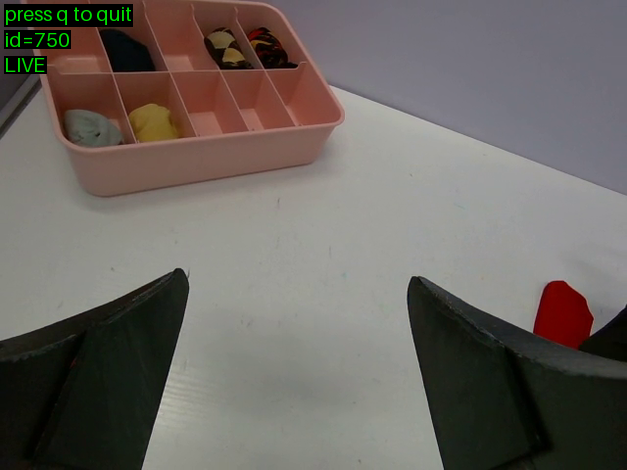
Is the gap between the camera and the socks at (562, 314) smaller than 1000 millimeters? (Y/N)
Y.
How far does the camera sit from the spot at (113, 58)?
452 millimeters.
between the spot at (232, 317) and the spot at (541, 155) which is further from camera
The spot at (541, 155).
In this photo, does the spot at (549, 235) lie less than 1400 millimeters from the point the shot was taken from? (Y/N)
Y.
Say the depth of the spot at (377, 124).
618 millimeters.
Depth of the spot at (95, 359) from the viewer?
86 millimeters.
